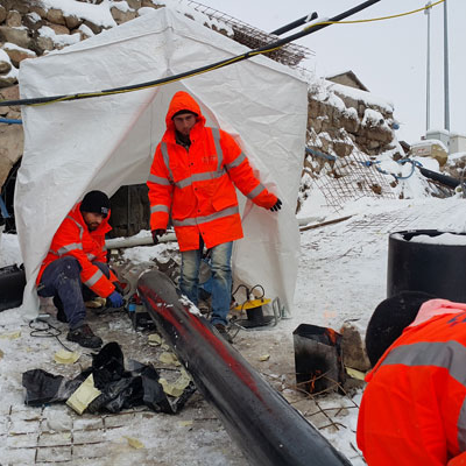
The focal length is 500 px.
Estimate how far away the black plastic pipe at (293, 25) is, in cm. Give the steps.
Endpoints: (272, 35), (317, 14)
Actual size ≈ 32.2 cm
Size in pixels = sqrt((317 - 272)^2 + (35 - 14)^2) = 50 px
Distance from the camera = focal length * actual size / size in pixels = 500 * 32.2 / 50 = 322.0 cm
